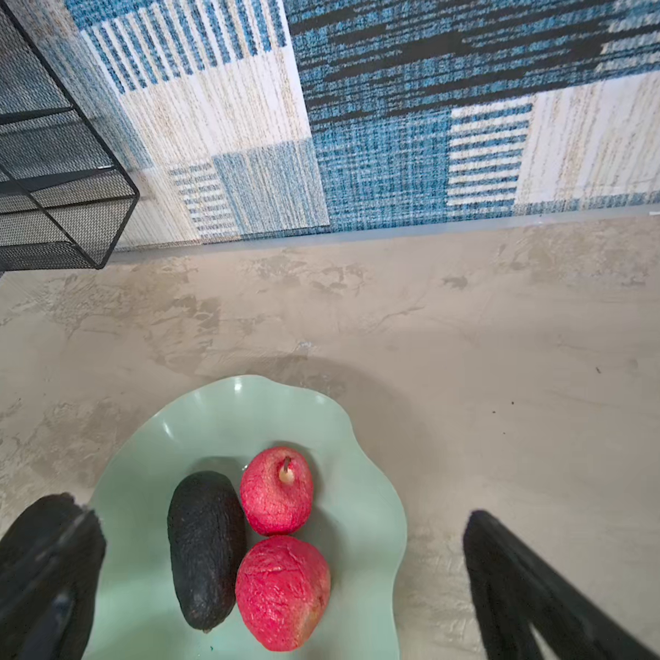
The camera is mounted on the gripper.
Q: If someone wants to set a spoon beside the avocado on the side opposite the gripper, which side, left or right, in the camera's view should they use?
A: Left.
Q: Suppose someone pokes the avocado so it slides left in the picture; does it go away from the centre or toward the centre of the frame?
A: Away from the centre.
